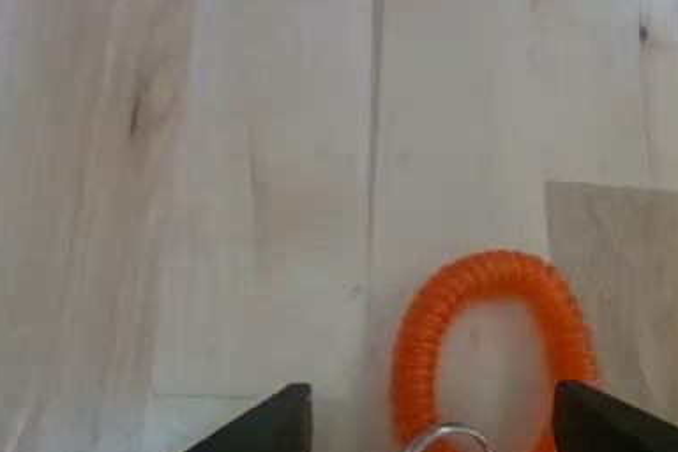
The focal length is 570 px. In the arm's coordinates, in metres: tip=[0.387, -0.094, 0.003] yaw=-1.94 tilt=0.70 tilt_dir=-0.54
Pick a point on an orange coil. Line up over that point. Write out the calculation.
Orange coil: pixel (497, 274)
Going straight down, the gripper lands at: (430, 415)
Error right in the picture ≈ 0.016 m
Error up in the picture ≈ 0.031 m
Picture right, in the arm's axes = (cos(yaw), sin(yaw)) = (cos(-1.94), sin(-1.94)) = (-0.361, -0.933)
Picture up, in the arm's axes = (-sin(yaw), cos(yaw)) = (0.933, -0.361)
Move = error right × picture right + error up × picture up = 0.016 × (-0.361, -0.933) + 0.031 × (0.933, -0.361) = (0.023, -0.026) m
New position = tip + move = (0.387, -0.094) + (0.023, -0.026) = (0.410, -0.120) m
Distance to move = √(0.023² + (-0.026)²) = 0.035 m
Lined up before the move (within 0.02 m)? 0.035 ≥ 0.02, so no
